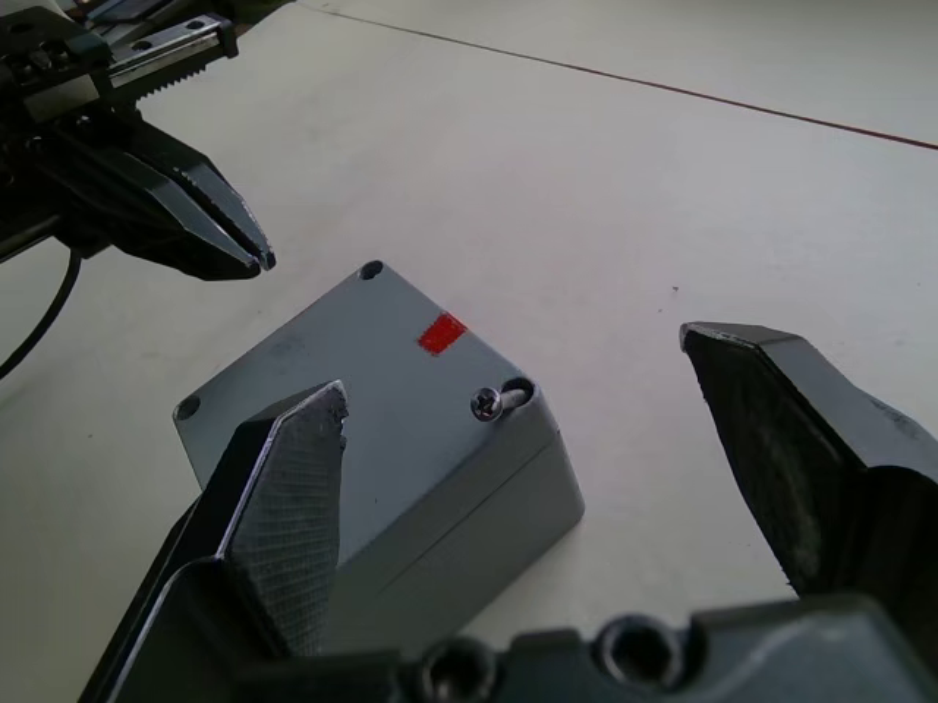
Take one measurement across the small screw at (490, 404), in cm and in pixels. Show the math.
Real size: about 1.1 cm
Endpoints: (471, 404), (521, 404)
Size in pixels = 521 - 471 = 50 px
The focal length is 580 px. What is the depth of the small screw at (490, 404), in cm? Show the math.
Distance from the camera = focal length * real size / size in pixels = 580 * 1.1 / 50 = 12.8 cm
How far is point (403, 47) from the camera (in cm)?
40.2
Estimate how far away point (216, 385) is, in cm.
15.4
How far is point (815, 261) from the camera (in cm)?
18.8
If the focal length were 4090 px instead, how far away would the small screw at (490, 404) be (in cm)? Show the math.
Distance from the camera = focal length * real size / size in pixels = 4090 * 1.1 / 50 = 90.0 cm
